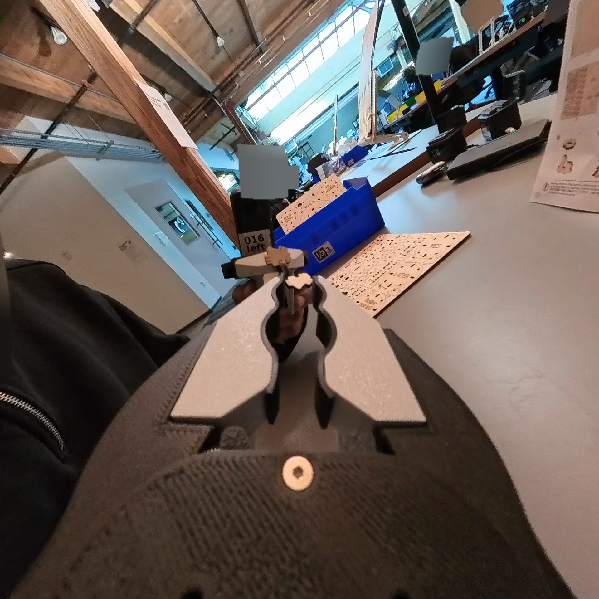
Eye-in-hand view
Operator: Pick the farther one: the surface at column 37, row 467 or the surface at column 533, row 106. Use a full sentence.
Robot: Of the surface at column 37, row 467 and the surface at column 533, row 106, the more distant from the viewpoint is the surface at column 533, row 106.
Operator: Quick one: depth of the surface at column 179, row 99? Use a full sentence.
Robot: From where the picture was taken, the surface at column 179, row 99 is about 4.75 m away.
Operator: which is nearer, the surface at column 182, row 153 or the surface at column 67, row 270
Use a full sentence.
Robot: From the camera's viewpoint, the closer of the surface at column 182, row 153 and the surface at column 67, row 270 is the surface at column 182, row 153.
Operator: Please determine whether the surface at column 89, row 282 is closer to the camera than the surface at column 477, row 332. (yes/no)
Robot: No.
